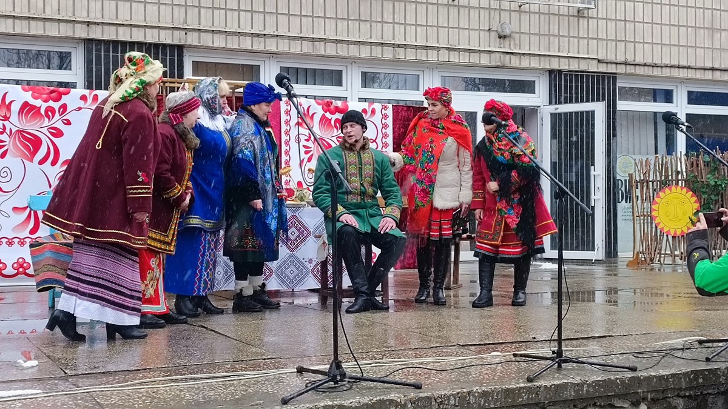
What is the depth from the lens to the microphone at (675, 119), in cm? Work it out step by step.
Opposite edges: (661, 117), (691, 125)
Real span parallel to the image plane ≈ 19.8 cm
Span in the image = √((691 - 661)² + (125 - 117)²) = 31 px
Focal length ≈ 900 px
Depth = focal length × real span / span in the image = 900 × 19.8 / 31 = 574.8 cm
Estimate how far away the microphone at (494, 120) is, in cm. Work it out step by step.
Opposite edges: (481, 118), (507, 123)
Real span parallel to the image plane ≈ 16.8 cm
Span in the image = √((507 - 481)² + (123 - 118)²) = 26 px
Depth = focal length × real span / span in the image = 900 × 16.8 / 26 = 581.5 cm
